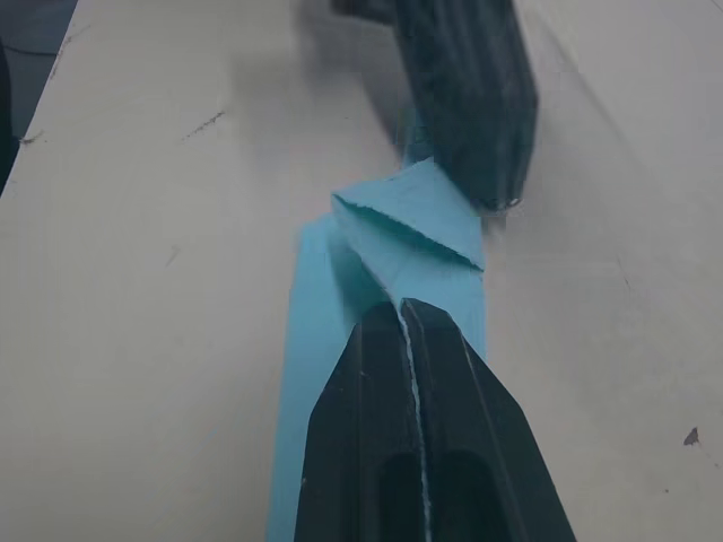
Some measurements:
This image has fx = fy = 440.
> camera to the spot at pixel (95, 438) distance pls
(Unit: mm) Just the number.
76
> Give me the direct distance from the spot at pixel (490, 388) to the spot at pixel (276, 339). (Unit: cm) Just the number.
4.6
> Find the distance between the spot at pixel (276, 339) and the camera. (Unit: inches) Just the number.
3.7
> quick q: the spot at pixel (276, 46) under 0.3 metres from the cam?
Yes.
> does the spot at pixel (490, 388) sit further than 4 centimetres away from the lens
Yes.
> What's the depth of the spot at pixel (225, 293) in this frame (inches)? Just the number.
3.8
